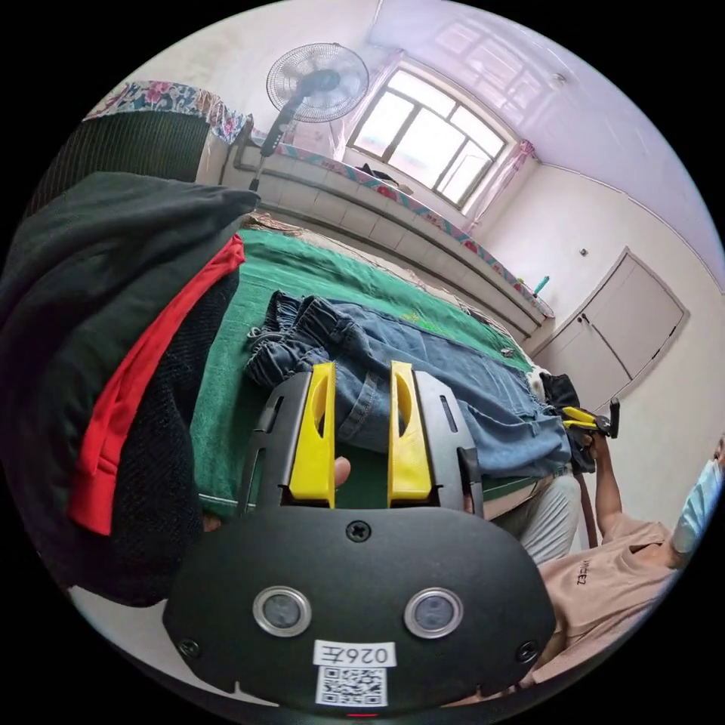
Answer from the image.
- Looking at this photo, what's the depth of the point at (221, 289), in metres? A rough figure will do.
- About 0.22 m.
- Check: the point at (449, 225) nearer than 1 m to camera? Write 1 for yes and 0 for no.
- 0
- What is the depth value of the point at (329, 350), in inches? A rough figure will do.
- About 12 in.
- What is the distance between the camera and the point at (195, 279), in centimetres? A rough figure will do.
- About 16 cm.
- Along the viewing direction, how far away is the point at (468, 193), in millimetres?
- About 2755 mm.
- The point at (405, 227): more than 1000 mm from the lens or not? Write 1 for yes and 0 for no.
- 1
